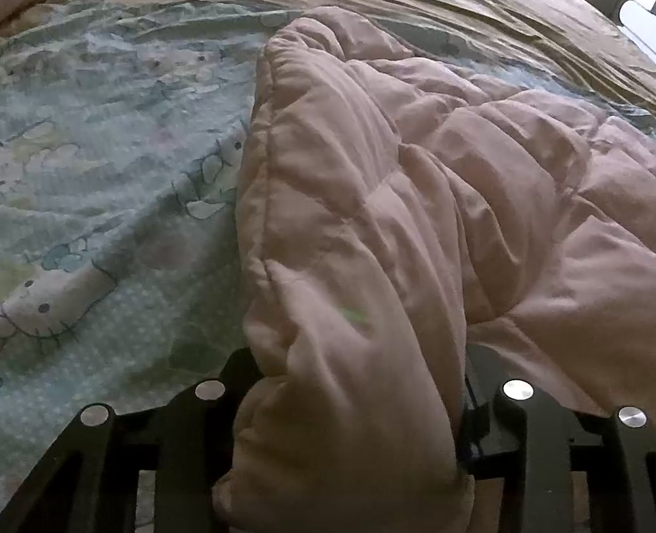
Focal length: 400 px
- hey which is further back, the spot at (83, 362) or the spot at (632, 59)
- the spot at (632, 59)
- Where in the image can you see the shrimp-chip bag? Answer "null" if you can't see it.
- null
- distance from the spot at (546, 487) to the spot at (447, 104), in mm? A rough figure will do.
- 160 mm
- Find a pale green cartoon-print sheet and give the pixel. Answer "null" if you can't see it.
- (41, 197)
